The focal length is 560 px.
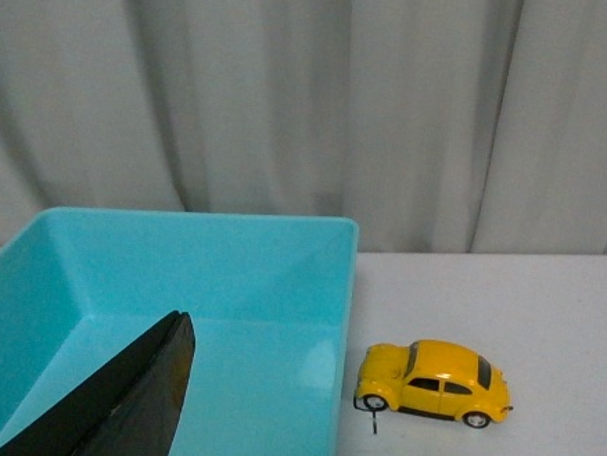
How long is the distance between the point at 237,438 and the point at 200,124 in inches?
9.81

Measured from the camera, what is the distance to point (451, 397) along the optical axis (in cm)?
36.8

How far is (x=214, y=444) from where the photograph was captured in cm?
38.1

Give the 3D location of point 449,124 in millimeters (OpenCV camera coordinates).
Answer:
(124, -88, 455)

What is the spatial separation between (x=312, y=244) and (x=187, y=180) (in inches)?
6.40

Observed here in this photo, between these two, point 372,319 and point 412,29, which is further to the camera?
point 372,319

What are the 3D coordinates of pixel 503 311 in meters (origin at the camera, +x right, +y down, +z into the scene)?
(0.176, 0.073, 0.477)

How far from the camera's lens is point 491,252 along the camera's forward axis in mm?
546

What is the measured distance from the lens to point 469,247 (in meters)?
0.55

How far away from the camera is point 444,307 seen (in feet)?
1.59

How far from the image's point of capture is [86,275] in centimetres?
46.7

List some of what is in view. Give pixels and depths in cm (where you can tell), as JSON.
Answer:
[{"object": "yellow beetle toy", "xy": [434, 380], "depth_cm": 36.9}, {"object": "turquoise bin", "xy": [222, 275]}]

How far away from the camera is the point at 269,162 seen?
481 millimetres

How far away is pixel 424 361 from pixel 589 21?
0.901 ft

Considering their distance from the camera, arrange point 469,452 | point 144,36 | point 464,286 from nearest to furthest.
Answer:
1. point 469,452
2. point 144,36
3. point 464,286

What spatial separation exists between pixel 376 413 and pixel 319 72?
26.6 centimetres

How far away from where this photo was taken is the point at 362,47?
416 millimetres

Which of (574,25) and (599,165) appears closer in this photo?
(574,25)
